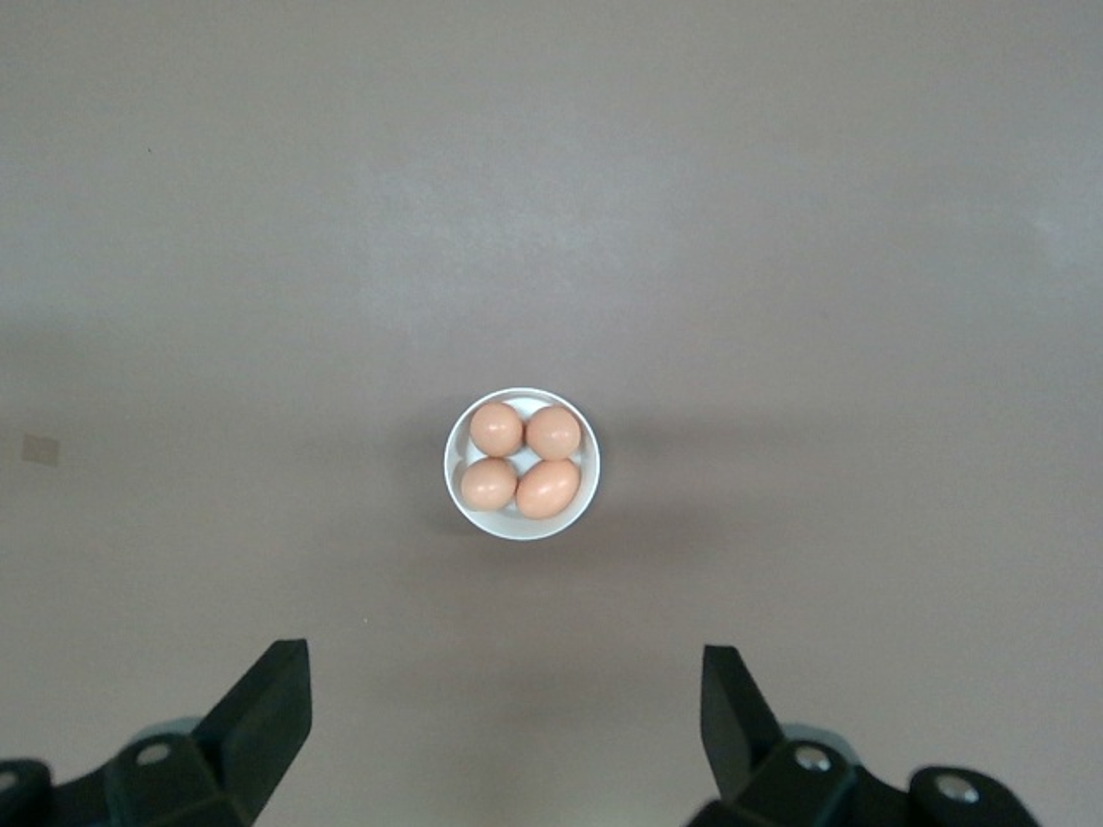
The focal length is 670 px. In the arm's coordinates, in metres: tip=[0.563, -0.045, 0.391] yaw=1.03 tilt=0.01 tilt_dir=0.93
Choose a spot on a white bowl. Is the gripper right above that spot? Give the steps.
White bowl: pixel (507, 524)
Going straight down, the gripper lands at: (532, 441)
Offset right in the image ≈ -0.021 m
Offset up in the image ≈ -0.068 m
Image right, in the arm's axes = (cos(yaw), sin(yaw)) = (cos(1.03), sin(1.03)) = (0.515, 0.857)
Image up, in the arm's axes = (-sin(yaw), cos(yaw)) = (-0.857, 0.515)
Move = offset right · image right + offset up · image up = -0.021 · (0.515, 0.857) + (-0.068) · (-0.857, 0.515) = (0.047, -0.053) m
New position = tip + move = (0.563, -0.045) + (0.047, -0.053) = (0.610, -0.098) m
Distance to move = √(0.047² + (-0.053)²) = 0.071 m
Lined up (within 0.02 m)? 0.071 ≥ 0.02, so no
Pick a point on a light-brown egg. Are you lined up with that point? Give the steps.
Light-brown egg: pixel (554, 435)
Going straight down, the gripper lands at: (532, 441)
Offset right in the image ≈ 0.017 m
Offset up in the image ≈ 0.005 m
Image right, in the arm's axes = (cos(yaw), sin(yaw)) = (cos(1.03), sin(1.03)) = (0.515, 0.857)
Image up, in the arm's axes = (-sin(yaw), cos(yaw)) = (-0.857, 0.515)
Move = offset right · image right + offset up · image up = 0.017 · (0.515, 0.857) + 0.005 · (-0.857, 0.515) = (0.004, 0.017) m
New position = tip + move = (0.563, -0.045) + (0.004, 0.017) = (0.567, -0.028) m
Distance to move = √(0.004² + 0.017²) = 0.017 m
Lined up (within 0.02 m)? 0.017 < 0.02, so yes
